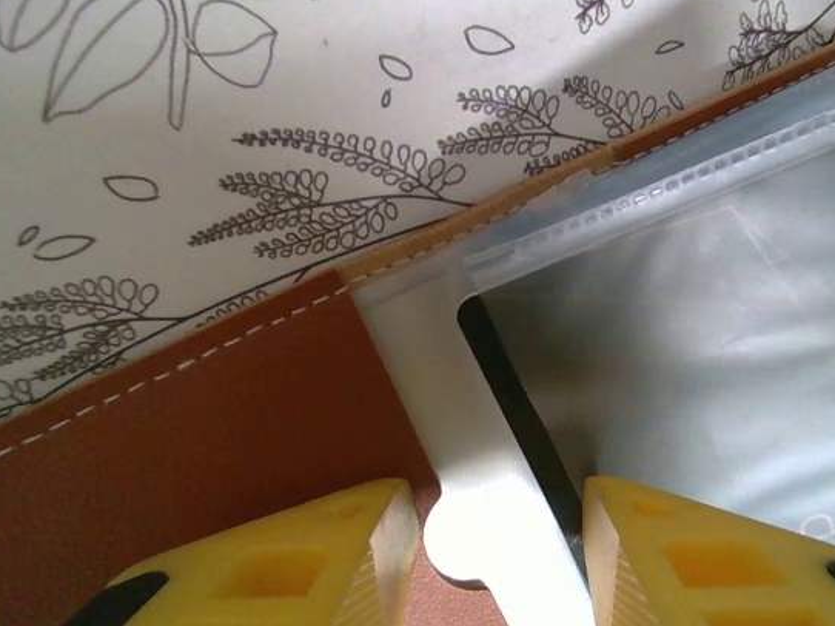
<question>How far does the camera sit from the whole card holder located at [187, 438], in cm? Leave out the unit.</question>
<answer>7.8</answer>
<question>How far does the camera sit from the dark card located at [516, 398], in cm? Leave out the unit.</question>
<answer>9.0</answer>
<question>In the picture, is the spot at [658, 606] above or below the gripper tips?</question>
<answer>below</answer>
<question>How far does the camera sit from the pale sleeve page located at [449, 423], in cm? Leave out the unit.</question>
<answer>8.9</answer>
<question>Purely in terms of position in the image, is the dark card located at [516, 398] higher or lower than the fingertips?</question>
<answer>higher</answer>
